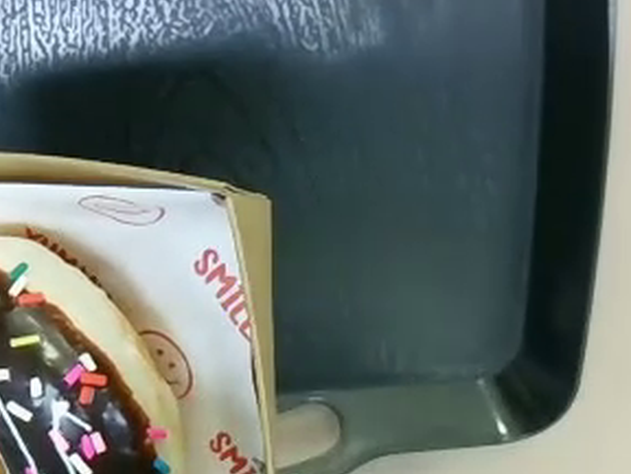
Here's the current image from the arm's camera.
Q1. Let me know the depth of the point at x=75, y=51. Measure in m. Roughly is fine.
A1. Maybe 0.28 m.

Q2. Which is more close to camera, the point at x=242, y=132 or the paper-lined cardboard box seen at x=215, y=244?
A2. The paper-lined cardboard box seen at x=215, y=244, it seems.

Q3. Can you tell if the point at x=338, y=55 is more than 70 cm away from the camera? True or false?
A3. false

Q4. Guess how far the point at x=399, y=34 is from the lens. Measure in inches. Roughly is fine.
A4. Looks like 12 in.

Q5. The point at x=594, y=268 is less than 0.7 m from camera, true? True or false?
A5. true

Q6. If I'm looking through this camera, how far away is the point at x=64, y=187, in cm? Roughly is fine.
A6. Somewhere near 14 cm.

